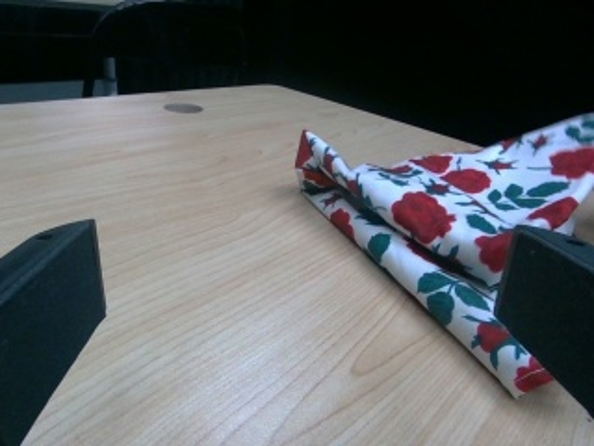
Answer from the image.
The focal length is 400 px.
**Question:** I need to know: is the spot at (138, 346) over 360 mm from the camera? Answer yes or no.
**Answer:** no

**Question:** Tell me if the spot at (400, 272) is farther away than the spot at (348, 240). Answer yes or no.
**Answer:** no

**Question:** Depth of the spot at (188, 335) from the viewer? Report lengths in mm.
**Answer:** 173 mm

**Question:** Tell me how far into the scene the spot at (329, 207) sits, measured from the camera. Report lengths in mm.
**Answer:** 287 mm

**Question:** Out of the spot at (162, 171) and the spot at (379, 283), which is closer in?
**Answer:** the spot at (379, 283)

